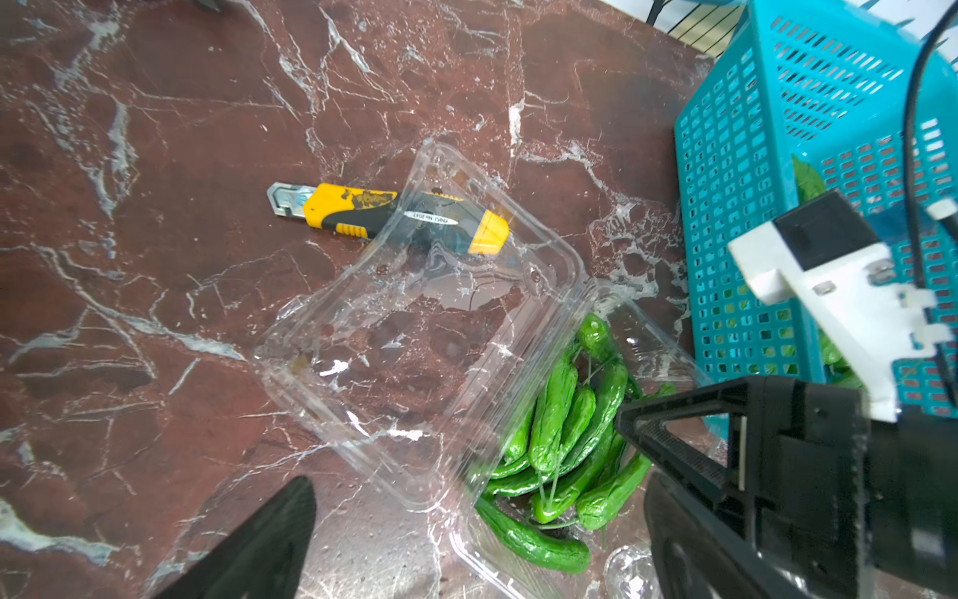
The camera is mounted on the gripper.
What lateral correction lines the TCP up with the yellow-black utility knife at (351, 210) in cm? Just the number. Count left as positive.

8.1

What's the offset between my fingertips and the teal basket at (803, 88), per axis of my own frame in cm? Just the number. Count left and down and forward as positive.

(-30.7, -11.1, 30.3)

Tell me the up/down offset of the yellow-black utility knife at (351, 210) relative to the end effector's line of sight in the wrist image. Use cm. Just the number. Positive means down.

-3.8

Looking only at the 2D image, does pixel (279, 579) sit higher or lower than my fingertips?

lower

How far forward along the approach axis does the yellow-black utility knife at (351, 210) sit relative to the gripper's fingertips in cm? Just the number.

15.3

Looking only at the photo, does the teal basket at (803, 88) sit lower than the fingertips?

no

